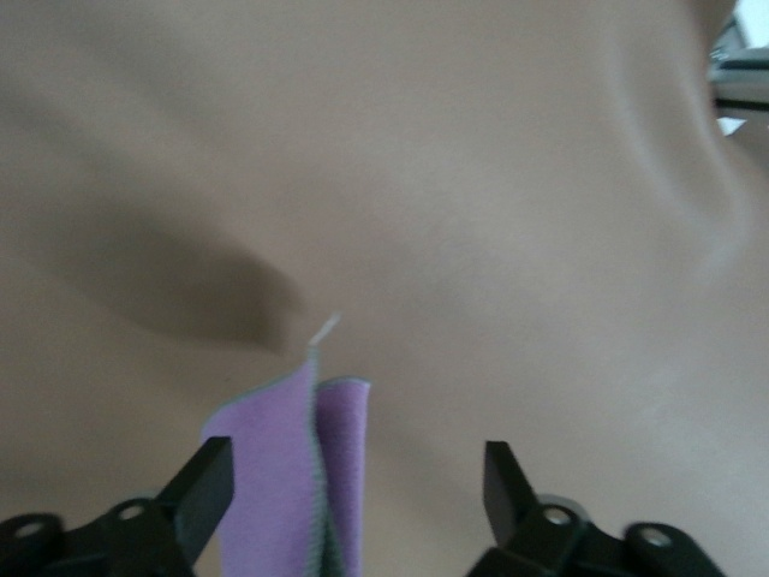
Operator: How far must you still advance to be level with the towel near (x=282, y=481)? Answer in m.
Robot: 0.030 m
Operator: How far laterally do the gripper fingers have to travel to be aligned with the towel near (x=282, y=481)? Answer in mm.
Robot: Left by 34 mm
